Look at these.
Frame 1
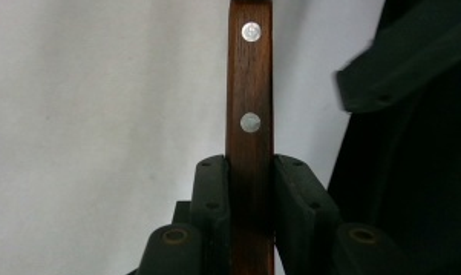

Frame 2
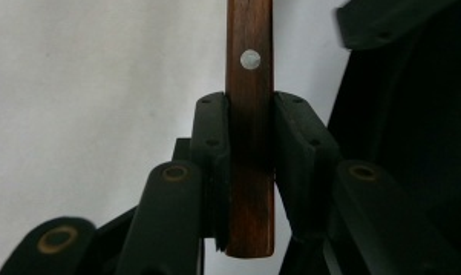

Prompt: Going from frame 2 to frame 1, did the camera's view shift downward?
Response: No

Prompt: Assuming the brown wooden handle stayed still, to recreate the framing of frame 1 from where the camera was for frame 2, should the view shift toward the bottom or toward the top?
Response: Toward the top

